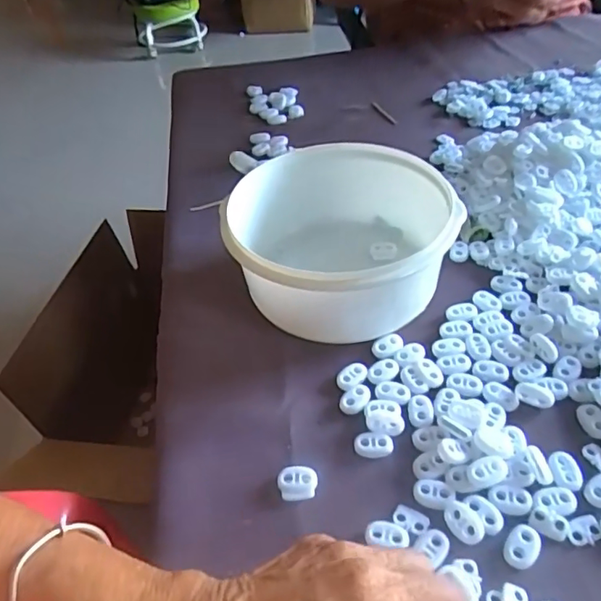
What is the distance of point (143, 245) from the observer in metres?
0.940

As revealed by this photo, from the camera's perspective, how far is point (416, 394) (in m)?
0.345

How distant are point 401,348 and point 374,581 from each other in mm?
182

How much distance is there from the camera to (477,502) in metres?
0.291

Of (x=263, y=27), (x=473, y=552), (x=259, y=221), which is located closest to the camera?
(x=473, y=552)

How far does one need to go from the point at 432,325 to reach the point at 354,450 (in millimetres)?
111

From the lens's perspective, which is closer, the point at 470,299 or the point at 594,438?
the point at 594,438

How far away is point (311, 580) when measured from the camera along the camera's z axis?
8.48 inches

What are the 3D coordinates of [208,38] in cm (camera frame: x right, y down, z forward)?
(-35.3, -100.7, 207.7)

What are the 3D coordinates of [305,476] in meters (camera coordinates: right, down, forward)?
(0.003, 0.101, 0.312)

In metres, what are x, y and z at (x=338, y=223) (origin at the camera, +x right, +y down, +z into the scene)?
(0.032, -0.066, 0.464)

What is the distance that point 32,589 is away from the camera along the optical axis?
22.5cm

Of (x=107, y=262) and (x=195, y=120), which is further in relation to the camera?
(x=107, y=262)

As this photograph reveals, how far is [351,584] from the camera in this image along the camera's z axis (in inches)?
8.16

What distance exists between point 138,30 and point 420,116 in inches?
78.55

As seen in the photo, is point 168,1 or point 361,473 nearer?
point 361,473

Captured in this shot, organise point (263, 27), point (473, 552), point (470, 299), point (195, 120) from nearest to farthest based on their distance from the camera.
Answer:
point (473, 552) → point (470, 299) → point (195, 120) → point (263, 27)

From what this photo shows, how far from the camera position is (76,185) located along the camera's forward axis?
2473mm

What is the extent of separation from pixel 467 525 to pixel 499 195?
0.276 meters

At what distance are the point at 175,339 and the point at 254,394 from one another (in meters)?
0.086

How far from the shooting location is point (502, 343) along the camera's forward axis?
36.4 cm

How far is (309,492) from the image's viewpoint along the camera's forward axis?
0.308 meters

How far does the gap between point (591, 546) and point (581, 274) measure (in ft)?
0.621
